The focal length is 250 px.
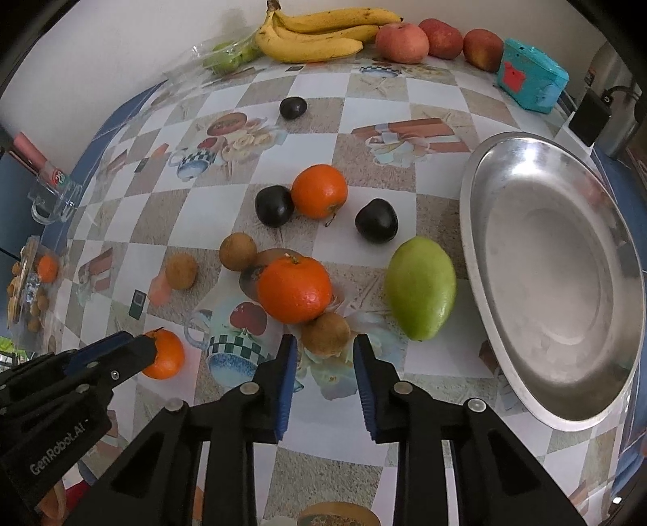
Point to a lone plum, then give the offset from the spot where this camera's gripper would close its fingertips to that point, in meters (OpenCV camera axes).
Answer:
(292, 107), offset (-0.029, -0.198, 0.065)

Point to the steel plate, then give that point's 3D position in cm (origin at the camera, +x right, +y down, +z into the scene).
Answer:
(505,189), at (14.6, -7.0, 14.9)

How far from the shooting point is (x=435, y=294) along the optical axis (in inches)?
4.28

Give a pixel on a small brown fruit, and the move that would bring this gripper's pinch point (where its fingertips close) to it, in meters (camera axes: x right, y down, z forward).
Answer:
[325, 333], offset (0.001, -0.008, -0.002)

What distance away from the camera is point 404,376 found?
0.425 ft

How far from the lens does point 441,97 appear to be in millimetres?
192

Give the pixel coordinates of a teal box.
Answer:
[530,79]

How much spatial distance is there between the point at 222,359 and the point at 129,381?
4.30 inches

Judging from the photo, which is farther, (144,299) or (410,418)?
(144,299)

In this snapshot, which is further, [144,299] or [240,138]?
[240,138]

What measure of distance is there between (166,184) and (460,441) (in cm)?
30.3

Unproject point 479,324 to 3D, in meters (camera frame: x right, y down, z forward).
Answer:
(0.098, 0.029, 0.130)

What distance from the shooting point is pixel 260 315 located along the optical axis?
15.4 cm

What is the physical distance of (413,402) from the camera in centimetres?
6.9

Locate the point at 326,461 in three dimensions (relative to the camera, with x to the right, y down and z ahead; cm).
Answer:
(0.3, 10.9, 12.0)

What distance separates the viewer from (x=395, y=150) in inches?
6.98

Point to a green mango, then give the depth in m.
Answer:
(420, 293), 0.111 m

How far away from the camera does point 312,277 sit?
124 millimetres

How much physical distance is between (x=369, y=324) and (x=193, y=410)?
0.345ft

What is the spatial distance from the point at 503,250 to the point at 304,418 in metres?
0.172

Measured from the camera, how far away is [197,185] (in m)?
0.202

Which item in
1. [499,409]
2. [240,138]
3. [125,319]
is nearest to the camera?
[499,409]
